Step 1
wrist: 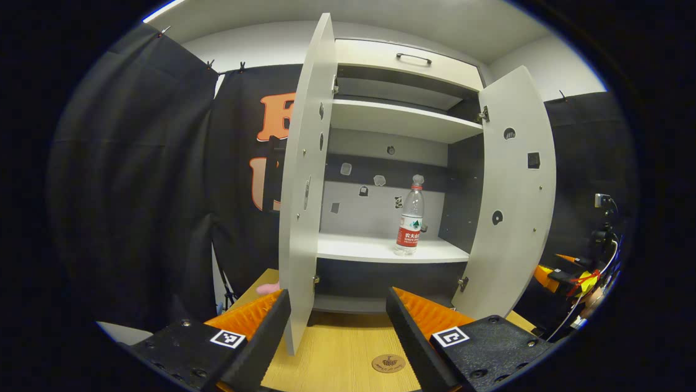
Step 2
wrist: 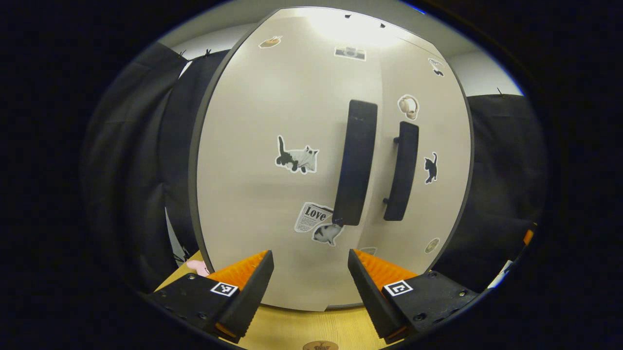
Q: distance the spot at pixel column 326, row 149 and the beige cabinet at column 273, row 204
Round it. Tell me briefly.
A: It's about 4 inches.
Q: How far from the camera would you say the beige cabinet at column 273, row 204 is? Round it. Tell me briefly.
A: Approximately 7 inches.
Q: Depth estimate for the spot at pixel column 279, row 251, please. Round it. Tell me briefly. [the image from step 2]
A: The depth is 8 inches.
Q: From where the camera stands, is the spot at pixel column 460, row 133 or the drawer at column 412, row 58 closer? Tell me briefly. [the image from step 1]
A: It's the drawer at column 412, row 58.
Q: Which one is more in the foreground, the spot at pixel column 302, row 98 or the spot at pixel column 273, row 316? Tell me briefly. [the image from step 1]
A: Pretty sure it's the spot at pixel column 273, row 316.
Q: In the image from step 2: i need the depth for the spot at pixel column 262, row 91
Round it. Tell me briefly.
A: The spot at pixel column 262, row 91 sits about 6 inches away.
